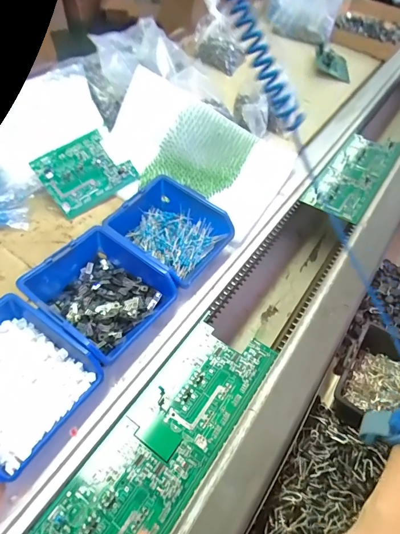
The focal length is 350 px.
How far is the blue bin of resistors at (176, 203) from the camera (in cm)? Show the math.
Endpoints: (133, 196), (214, 259)
Actual size ~ 13.4 cm
Size in pixels = sqrt((214 - 133)**2 + (259 - 196)**2) = 103 px
Distance = focal length * actual size / size in pixels = 350 * 13.4 / 103 = 45.5 cm
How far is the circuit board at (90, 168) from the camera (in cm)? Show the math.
Endpoints: (57, 205), (130, 161)
Actual size ~ 12.9 cm
Size in pixels = sqrt((130 - 57)**2 + (205 - 161)**2) = 85 px
Distance = focal length * actual size / size in pixels = 350 * 12.9 / 85 = 53.1 cm
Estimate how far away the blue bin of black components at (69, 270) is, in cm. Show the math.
Endpoints: (56, 251), (144, 330)
Actual size ~ 13.5 cm
Size in pixels = sqrt((144 - 56)**2 + (330 - 251)**2) = 118 px
Distance = focal length * actual size / size in pixels = 350 * 13.5 / 118 = 40.0 cm
